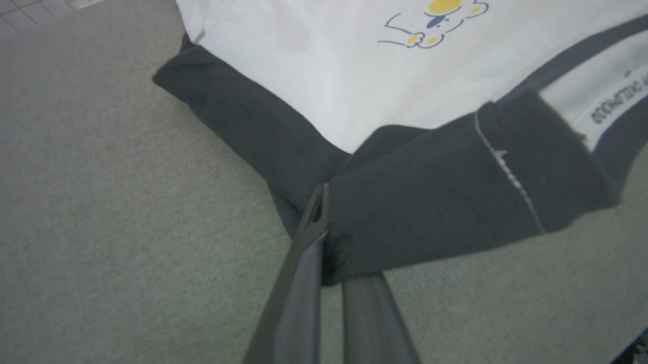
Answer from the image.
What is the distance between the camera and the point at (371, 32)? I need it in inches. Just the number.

7.8

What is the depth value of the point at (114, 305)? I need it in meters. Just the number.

0.130

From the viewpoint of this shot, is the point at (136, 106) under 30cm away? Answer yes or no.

yes

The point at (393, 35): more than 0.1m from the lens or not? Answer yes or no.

yes

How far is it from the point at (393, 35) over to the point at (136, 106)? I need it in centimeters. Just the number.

20.1

